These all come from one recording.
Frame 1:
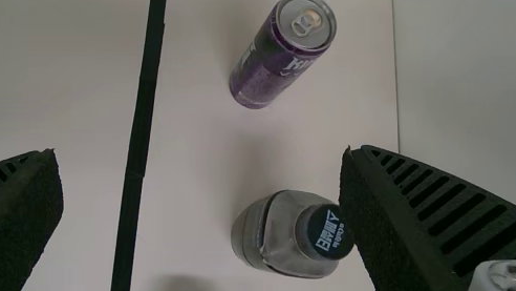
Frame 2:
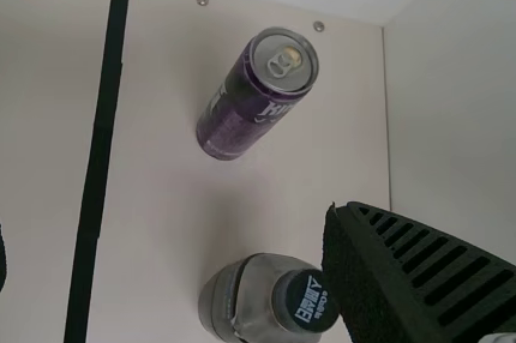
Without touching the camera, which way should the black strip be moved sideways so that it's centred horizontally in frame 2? Right.
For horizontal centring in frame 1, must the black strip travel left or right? Right.
